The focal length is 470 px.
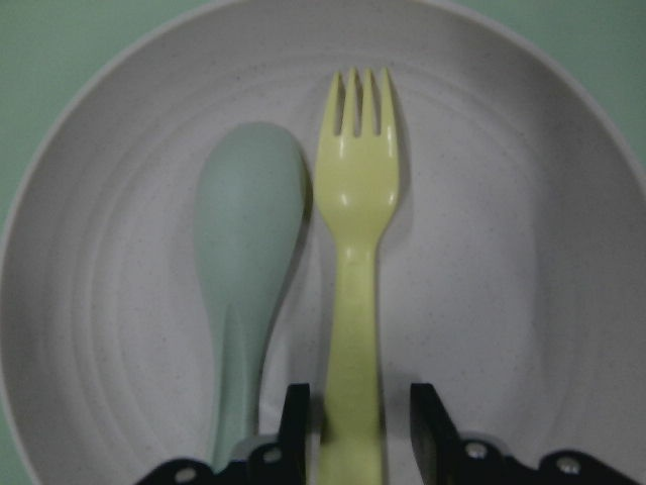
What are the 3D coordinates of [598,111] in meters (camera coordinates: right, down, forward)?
(0.077, -0.037, 0.130)

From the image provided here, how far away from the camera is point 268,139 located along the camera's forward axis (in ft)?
0.49

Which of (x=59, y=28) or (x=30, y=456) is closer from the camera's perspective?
(x=30, y=456)

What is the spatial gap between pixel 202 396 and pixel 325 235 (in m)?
0.07

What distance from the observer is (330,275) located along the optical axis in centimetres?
15.6

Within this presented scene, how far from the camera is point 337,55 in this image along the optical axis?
14.9 cm

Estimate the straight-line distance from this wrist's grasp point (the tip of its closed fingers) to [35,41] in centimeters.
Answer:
18.1

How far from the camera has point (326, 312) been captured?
15.6 cm

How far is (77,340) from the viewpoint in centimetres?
15.4

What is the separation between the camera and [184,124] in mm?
155

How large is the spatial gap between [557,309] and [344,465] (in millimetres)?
82

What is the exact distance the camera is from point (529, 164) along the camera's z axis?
0.14m

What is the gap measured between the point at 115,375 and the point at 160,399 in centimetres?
1.7

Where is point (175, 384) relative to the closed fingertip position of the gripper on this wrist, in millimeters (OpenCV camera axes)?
(-63, -10, 0)

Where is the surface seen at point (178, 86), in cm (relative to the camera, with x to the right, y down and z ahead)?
(-4.6, -5.0, 14.7)

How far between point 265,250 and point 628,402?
0.11m

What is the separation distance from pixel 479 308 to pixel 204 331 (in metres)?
0.09

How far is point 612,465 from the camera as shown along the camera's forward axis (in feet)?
0.42

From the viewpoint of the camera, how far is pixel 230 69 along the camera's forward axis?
14.9 cm

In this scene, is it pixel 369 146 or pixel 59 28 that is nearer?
pixel 369 146

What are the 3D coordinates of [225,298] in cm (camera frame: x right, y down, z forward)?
(-3.1, 1.7, 14.9)

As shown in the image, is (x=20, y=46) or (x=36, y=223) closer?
(x=36, y=223)

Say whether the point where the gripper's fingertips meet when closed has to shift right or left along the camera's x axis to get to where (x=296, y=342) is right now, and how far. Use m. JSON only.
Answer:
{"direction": "left", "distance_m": 0.022}

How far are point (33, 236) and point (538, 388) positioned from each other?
0.537 ft
